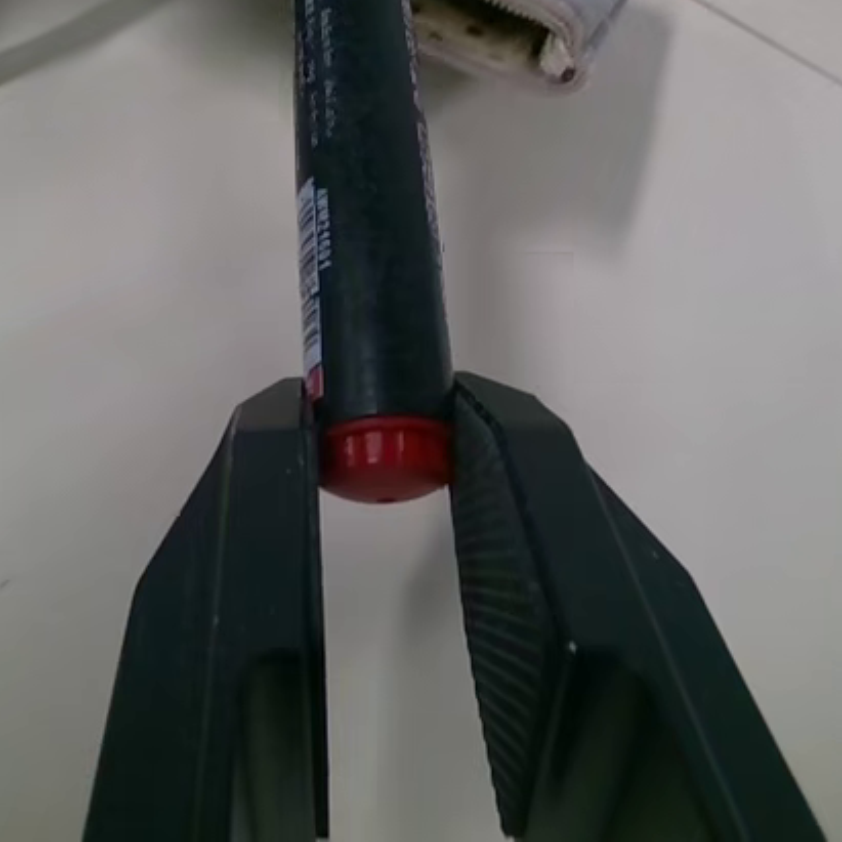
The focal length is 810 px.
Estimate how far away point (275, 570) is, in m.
0.06
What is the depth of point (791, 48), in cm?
28.6
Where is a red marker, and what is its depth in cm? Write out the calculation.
Location: (363, 207)
Opposite edges: (297, 160), (428, 149)
Apparent span = √((428 − 297)² + (160 − 149)²) = 131 px
True span ≈ 1.7 cm
Distance = focal length × true span / apparent span = 810 × 1.7 / 131 = 10.5 cm
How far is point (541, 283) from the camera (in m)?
0.19
